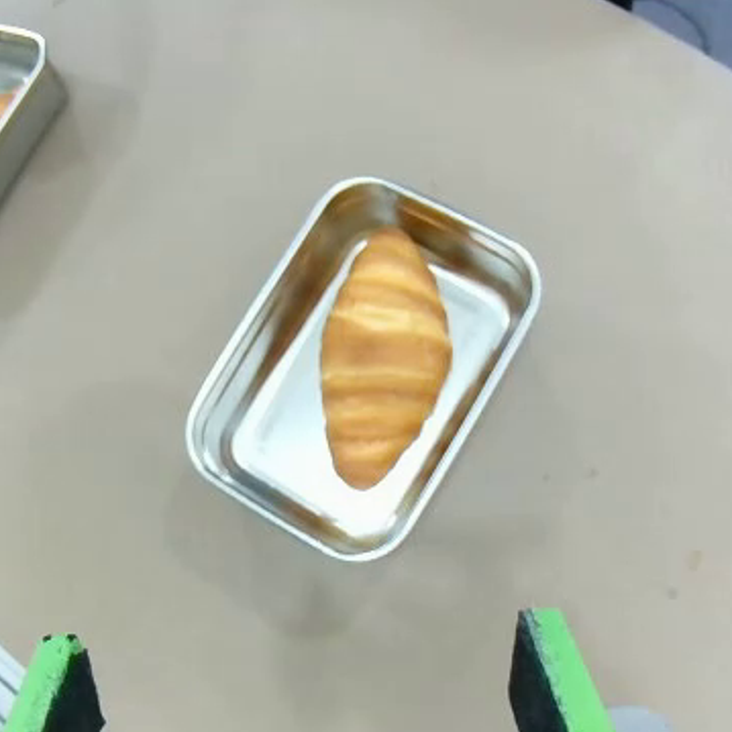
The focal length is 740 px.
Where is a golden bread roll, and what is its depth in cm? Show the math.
Position in the image: (386, 349)
Edges: (334, 467), (423, 264)
Size in the image = √((423 − 334)² + (467 − 264)²) = 222 px
Real size ≈ 12.2 cm
Depth = focal length × real size / size in the image = 740 × 12.2 / 222 = 40.7 cm
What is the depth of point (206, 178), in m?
0.455
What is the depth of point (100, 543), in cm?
44.3
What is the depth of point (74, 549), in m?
0.446
